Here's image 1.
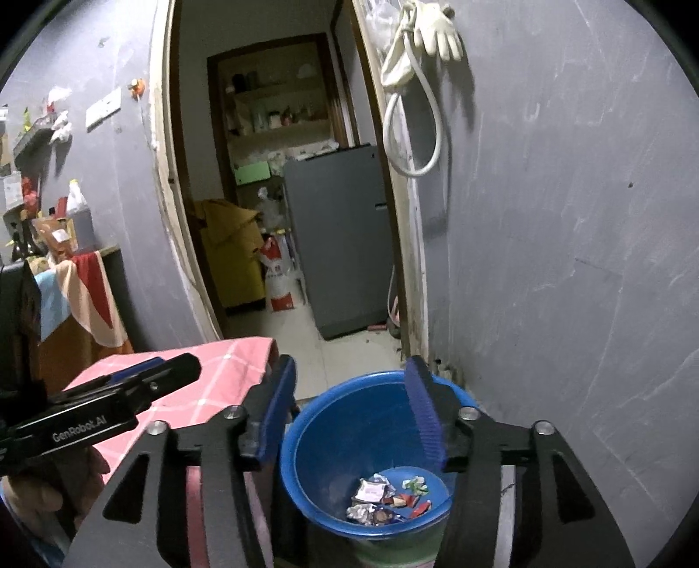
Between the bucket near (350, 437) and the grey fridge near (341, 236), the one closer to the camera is the bucket.
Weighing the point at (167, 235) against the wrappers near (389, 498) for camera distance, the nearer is the wrappers near (389, 498).
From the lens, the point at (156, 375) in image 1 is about 12 centimetres away.
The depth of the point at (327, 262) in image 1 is 117 centimetres.
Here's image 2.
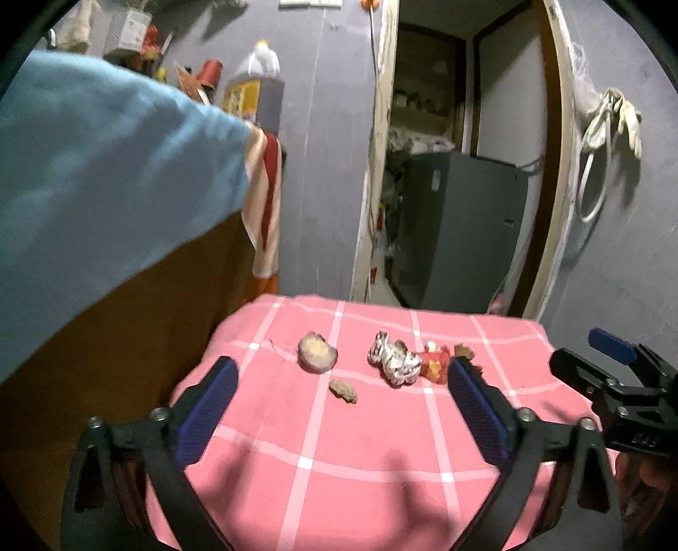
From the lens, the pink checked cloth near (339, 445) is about 17 centimetres away.
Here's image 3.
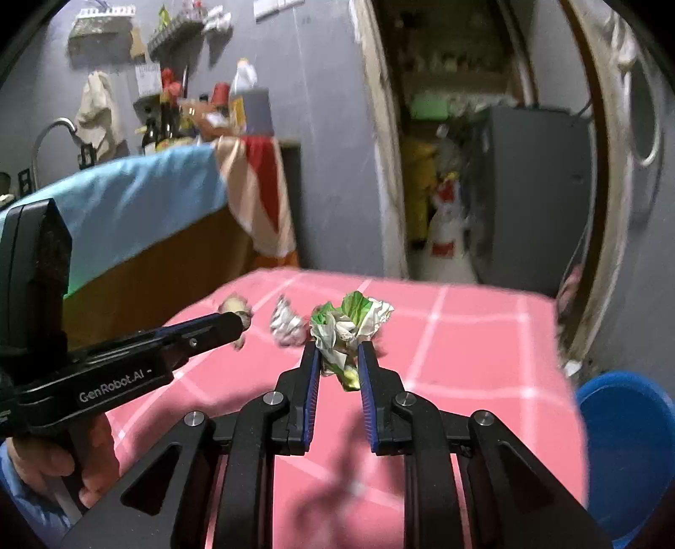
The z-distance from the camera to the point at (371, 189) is 64 centimetres.
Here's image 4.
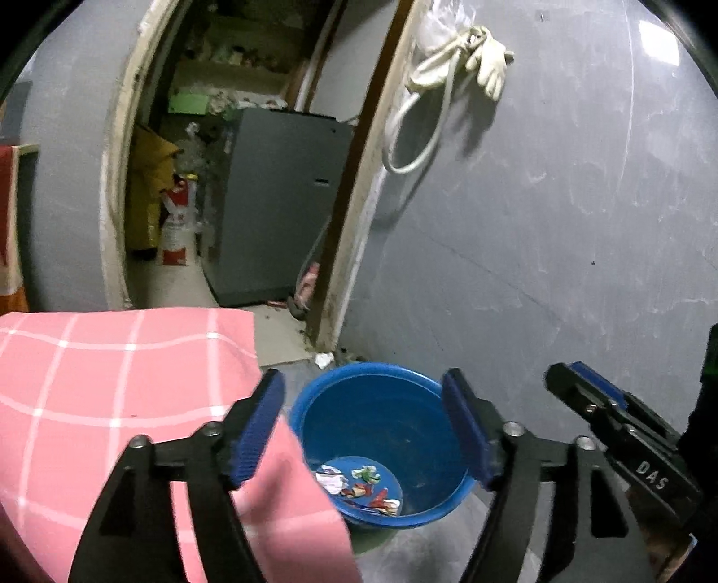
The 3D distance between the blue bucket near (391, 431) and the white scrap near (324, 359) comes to 56 centimetres.
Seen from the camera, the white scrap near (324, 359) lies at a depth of 101 centimetres.
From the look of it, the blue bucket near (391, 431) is 49 centimetres from the camera.
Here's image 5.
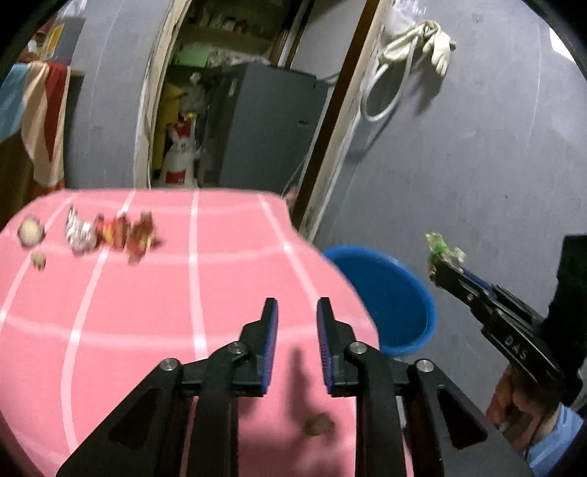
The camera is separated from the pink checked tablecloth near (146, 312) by 15 centimetres.
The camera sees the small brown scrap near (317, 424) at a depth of 12 centimetres.
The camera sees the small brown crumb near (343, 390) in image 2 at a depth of 22 centimetres.
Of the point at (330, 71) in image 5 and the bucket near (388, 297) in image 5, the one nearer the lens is the bucket near (388, 297) in image 5.
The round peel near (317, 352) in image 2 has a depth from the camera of 24 centimetres.
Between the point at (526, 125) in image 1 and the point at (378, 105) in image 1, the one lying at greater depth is the point at (378, 105) in image 1.
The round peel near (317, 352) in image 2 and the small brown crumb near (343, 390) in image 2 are 5 centimetres apart.
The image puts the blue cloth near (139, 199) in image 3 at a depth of 26 centimetres.
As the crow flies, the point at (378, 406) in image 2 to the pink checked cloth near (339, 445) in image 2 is 6 centimetres.
